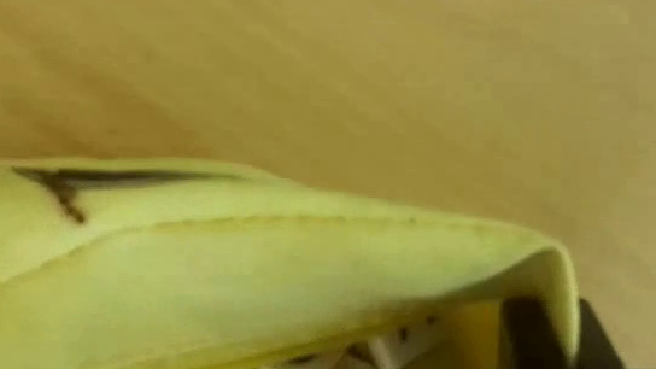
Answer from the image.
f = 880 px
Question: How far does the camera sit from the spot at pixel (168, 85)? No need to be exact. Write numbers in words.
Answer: Seventeen centimetres.

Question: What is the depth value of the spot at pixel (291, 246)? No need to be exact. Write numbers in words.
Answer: Fifteen centimetres.

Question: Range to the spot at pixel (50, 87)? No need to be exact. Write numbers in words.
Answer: Seventeen centimetres.

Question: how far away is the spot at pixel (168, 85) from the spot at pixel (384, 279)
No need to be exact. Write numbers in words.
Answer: Six centimetres.

